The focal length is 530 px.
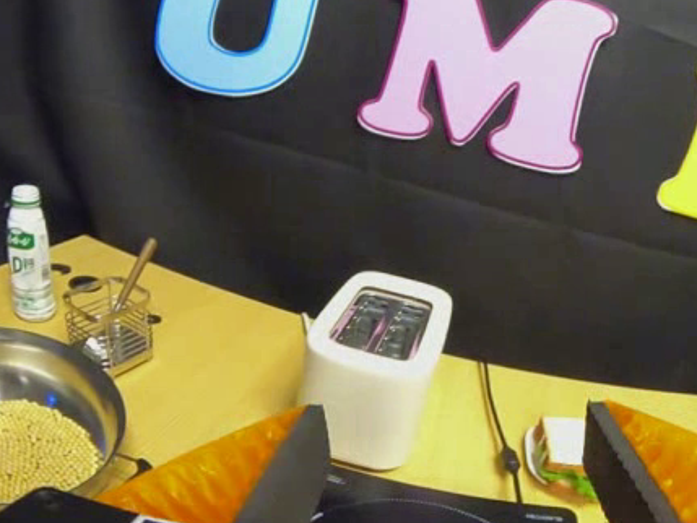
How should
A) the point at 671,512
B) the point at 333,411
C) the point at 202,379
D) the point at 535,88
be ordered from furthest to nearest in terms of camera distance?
1. the point at 535,88
2. the point at 202,379
3. the point at 333,411
4. the point at 671,512

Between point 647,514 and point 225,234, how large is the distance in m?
0.943

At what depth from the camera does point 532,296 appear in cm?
91.0

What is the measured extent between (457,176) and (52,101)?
83.4 centimetres

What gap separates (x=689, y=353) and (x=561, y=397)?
405 millimetres

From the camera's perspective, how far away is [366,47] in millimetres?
812

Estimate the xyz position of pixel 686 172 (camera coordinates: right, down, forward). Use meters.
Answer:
(0.595, -0.163, 0.779)

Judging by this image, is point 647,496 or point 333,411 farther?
point 333,411

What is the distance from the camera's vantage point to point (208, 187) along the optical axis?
946mm

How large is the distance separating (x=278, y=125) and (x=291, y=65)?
0.121m

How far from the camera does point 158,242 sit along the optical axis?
3.270ft

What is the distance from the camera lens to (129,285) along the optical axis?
651mm

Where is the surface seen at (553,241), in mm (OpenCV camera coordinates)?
(356, -34, 868)

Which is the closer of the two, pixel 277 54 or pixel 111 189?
pixel 277 54

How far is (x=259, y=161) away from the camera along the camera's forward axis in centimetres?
91.4

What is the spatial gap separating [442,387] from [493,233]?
12.83 inches

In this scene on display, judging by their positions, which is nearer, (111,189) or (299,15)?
(299,15)

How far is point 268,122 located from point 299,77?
10.5cm

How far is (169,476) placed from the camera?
11.0 cm

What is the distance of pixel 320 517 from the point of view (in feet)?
1.350

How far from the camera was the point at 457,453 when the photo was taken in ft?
1.926

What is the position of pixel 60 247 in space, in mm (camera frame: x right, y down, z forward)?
(-585, -6, 948)

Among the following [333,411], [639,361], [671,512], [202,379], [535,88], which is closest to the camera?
[671,512]
